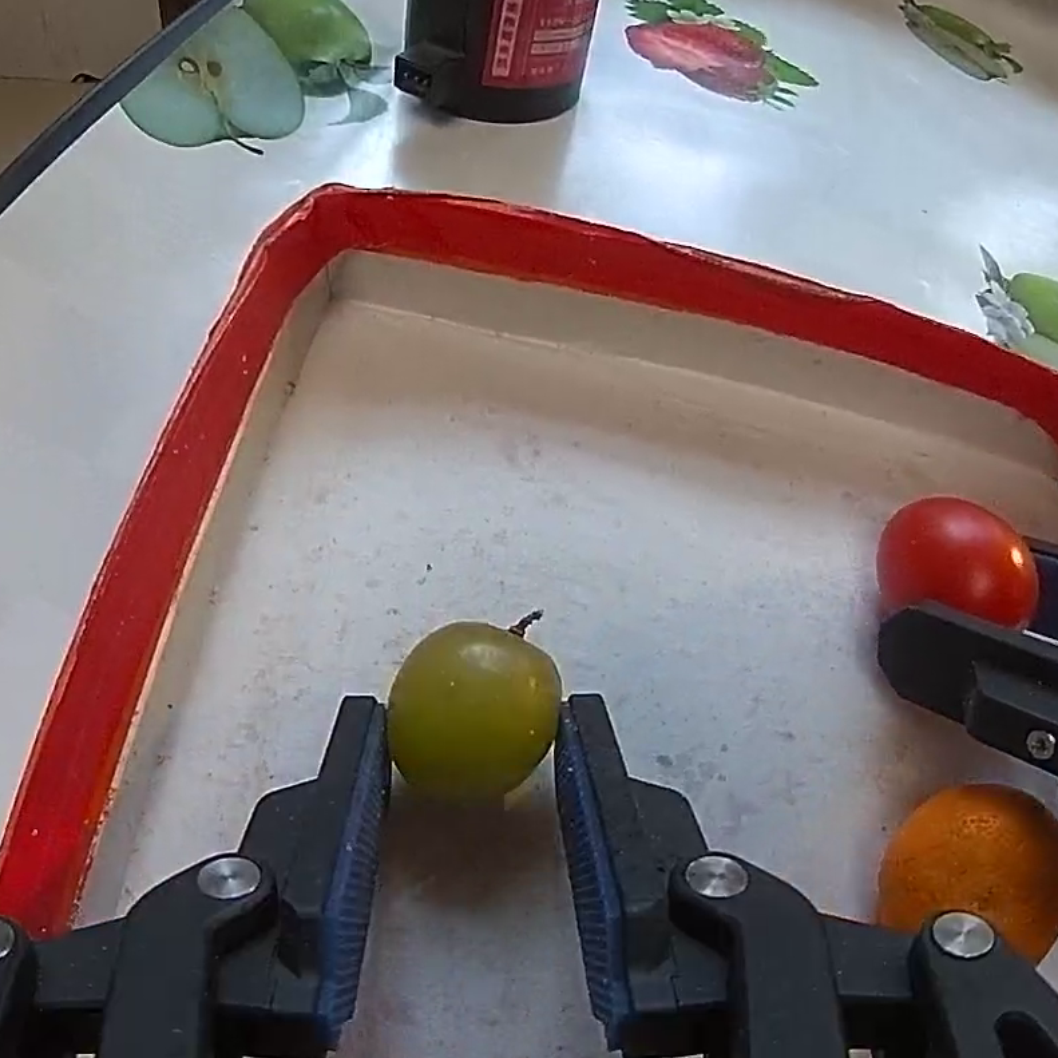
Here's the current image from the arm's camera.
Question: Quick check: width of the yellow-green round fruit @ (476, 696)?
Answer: 0.024 m.

